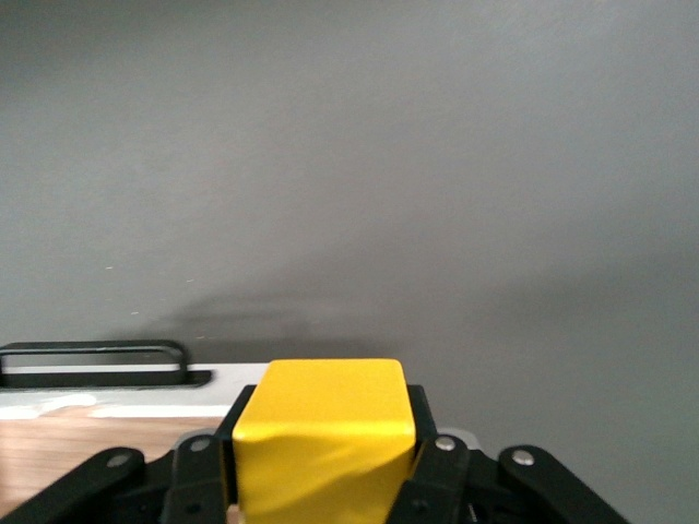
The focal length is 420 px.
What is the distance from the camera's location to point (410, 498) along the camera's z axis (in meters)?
0.088

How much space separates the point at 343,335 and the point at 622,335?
314 millimetres

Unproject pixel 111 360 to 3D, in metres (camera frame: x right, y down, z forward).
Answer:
(-0.239, 0.097, 0.417)

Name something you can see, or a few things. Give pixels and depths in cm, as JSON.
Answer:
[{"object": "block", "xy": [323, 440], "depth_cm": 11.0}]

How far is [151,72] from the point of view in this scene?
42.9 cm

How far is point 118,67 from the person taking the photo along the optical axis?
16.87 inches

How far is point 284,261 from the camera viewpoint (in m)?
0.462

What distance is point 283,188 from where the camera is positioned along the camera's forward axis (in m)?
0.448

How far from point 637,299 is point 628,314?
0.063ft

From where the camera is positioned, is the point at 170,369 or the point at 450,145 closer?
the point at 170,369

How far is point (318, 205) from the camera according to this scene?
17.77 inches

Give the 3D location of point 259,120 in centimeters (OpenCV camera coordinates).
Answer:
(-9.6, -14.8, 43.6)

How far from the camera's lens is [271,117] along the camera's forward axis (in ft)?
1.430

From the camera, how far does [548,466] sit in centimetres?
10.2

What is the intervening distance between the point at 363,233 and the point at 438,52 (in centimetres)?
19.8

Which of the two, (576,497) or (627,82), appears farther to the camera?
(627,82)

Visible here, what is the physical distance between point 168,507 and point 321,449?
38mm

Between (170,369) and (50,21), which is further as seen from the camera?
(50,21)
